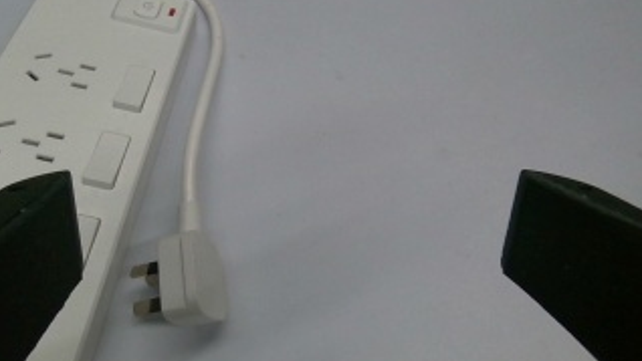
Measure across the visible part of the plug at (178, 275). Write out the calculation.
Physical size ≈ 3.5 cm
Edge pixels: (178, 234), (178, 323)
Apparent size = 323 − 234 = 89 px
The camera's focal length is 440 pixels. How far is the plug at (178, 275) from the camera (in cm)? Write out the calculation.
Depth = focal length × physical size / apparent size = 440 × 3.5 / 89 = 17.3 cm
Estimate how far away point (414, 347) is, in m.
0.208
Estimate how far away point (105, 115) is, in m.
0.210
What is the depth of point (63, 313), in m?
0.166
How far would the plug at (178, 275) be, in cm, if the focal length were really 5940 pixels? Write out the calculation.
Depth = focal length × physical size / apparent size = 5940 × 3.5 / 89 = 233.6 cm
